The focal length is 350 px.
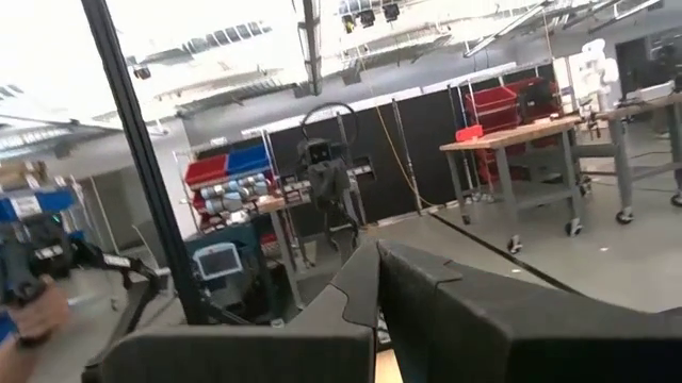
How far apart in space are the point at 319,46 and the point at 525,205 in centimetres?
262.5

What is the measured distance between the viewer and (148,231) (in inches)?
112.94

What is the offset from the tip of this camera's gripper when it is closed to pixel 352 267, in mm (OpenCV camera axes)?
(-8, 0, -25)

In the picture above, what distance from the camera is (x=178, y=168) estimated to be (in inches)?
210.22

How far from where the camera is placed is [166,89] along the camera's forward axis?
4833 mm

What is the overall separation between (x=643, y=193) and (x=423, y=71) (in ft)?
9.92

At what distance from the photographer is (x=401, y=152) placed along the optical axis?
4.88 meters

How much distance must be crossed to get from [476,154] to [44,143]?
6.00 m

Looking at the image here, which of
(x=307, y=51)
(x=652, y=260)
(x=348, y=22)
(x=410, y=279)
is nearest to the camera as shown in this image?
(x=410, y=279)

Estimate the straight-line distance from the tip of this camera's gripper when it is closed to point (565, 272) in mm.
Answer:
2819

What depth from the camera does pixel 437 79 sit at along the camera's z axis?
504.9cm

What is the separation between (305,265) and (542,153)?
2541 millimetres

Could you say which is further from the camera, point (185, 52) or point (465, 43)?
point (465, 43)

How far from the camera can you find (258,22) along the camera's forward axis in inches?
149.82

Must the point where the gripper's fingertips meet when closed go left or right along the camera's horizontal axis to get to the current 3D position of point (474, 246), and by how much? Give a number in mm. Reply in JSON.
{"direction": "right", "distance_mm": 1254}

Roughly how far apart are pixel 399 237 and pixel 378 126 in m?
1.63

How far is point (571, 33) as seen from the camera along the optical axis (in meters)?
4.71

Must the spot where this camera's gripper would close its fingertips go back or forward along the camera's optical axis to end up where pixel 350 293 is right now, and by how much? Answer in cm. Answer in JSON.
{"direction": "back", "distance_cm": 3.8}

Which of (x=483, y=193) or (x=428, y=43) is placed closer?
(x=483, y=193)

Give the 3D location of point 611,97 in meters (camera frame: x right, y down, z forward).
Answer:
(2.239, -0.804, 2.850)

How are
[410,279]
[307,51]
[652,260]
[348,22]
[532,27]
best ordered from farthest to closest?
[532,27] → [348,22] → [307,51] → [652,260] → [410,279]

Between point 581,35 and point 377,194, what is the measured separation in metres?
3.55

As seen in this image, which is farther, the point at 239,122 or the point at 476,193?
the point at 239,122

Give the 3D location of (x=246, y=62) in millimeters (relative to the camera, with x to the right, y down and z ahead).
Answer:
(-1272, -1739, 4548)

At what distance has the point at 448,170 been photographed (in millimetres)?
4908

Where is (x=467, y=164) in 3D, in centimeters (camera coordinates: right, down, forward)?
(162.3, -38.0, 449.4)

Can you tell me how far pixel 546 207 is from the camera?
12.389 ft
